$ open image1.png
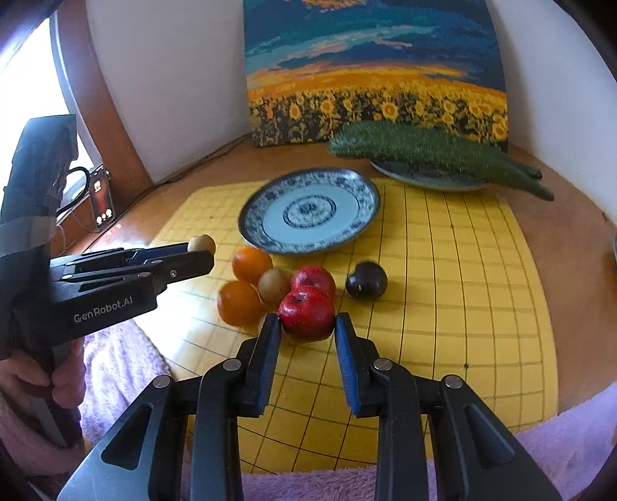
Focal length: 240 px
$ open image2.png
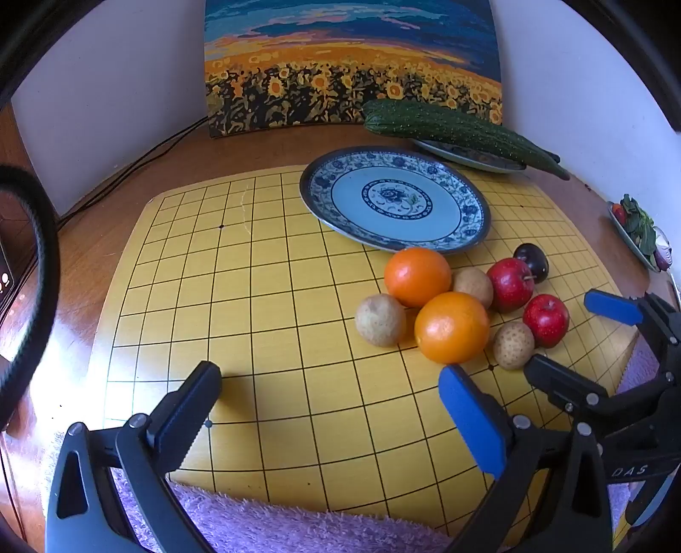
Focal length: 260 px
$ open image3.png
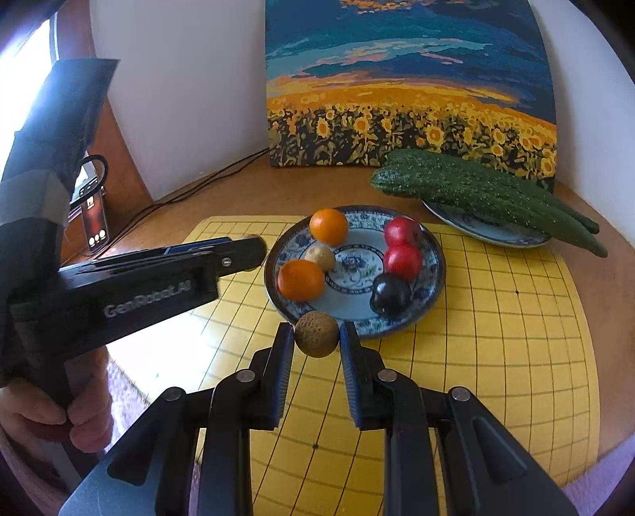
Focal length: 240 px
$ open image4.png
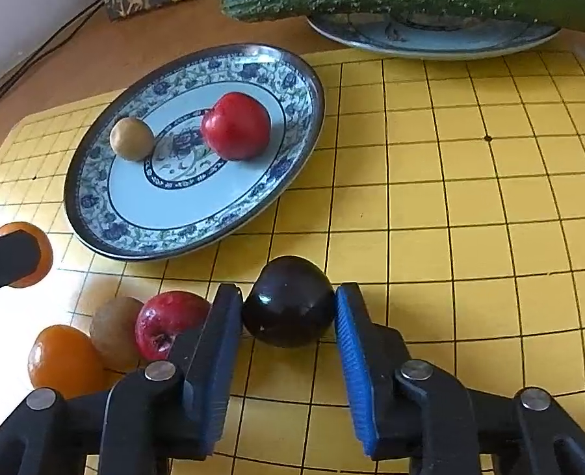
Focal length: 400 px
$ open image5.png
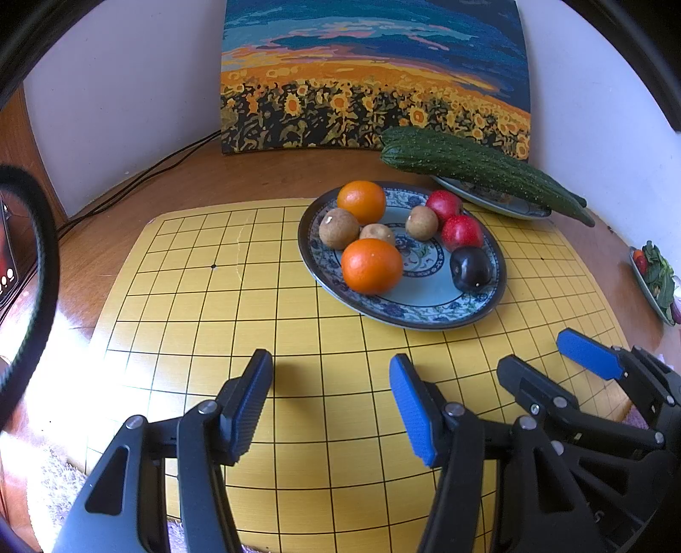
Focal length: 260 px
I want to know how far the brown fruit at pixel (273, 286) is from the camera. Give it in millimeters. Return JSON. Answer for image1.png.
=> {"value_mm": 167}
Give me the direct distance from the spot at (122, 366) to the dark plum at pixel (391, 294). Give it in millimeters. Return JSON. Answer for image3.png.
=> {"value_mm": 252}
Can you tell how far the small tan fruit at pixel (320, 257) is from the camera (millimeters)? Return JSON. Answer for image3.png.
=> {"value_mm": 188}
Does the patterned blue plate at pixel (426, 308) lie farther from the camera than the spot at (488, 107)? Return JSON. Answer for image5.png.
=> {"value": false}
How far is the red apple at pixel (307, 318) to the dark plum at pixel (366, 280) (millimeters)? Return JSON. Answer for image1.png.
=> {"value_mm": 60}
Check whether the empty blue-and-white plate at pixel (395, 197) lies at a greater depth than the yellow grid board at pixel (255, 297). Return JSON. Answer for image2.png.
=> {"value": true}
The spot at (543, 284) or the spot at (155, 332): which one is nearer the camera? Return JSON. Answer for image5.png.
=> {"value": "spot at (155, 332)"}
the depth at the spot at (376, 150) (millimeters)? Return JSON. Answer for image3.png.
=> {"value_mm": 328}
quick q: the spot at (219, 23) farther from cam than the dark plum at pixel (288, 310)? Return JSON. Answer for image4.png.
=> {"value": true}
